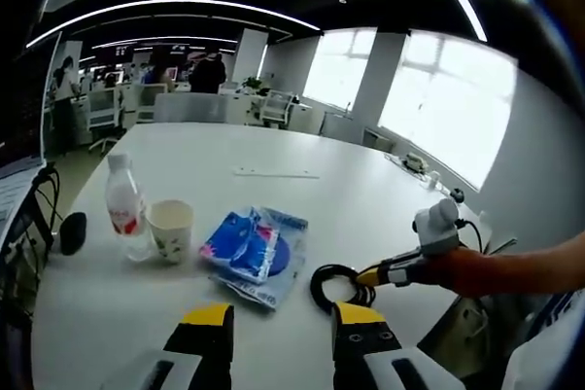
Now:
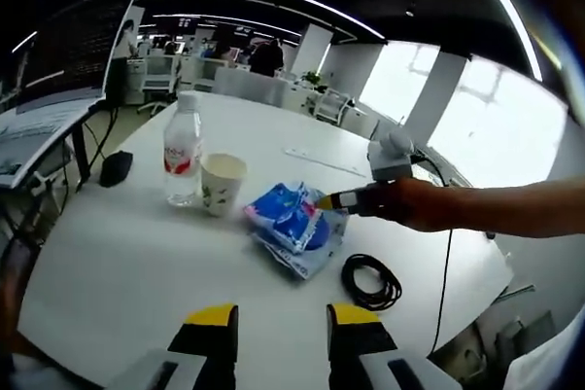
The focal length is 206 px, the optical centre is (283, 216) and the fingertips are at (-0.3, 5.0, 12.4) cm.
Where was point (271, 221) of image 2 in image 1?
[227, 260]
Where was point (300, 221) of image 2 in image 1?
[258, 248]
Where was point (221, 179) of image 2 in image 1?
[170, 230]
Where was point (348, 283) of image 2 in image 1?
[318, 298]
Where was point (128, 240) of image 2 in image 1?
[102, 306]
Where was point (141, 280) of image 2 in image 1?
[124, 343]
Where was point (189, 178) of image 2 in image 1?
[141, 234]
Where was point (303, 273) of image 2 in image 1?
[271, 302]
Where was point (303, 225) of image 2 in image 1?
[262, 251]
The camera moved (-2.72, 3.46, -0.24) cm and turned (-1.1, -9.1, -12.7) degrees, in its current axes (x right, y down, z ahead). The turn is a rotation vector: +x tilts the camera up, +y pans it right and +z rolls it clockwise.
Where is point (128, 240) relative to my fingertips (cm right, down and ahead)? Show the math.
Match in image 1: (102, 306)
Lens distortion: too large to triangulate
Depth: about 22.1 cm
Right of the camera: about -21.1 cm
Down from the camera: about 3.4 cm
From the fingertips = (right, down, depth) - fingertips = (-21.1, 3.4, 22.1) - (-0.3, 5.0, 12.4) = (-20.8, -1.6, 9.7) cm
Would closing now pinch that exact spot? no
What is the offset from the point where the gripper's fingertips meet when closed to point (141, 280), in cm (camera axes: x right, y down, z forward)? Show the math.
Match in image 1: (124, 343)
Lens distortion: too large to triangulate
Depth: about 19.4 cm
Right of the camera: about -17.0 cm
Down from the camera: about 7.7 cm
From the fingertips = (right, down, depth) - fingertips = (-17.0, 7.7, 19.4) - (-0.3, 5.0, 12.4) = (-16.7, 2.7, 7.0) cm
Would closing now pinch that exact spot? no
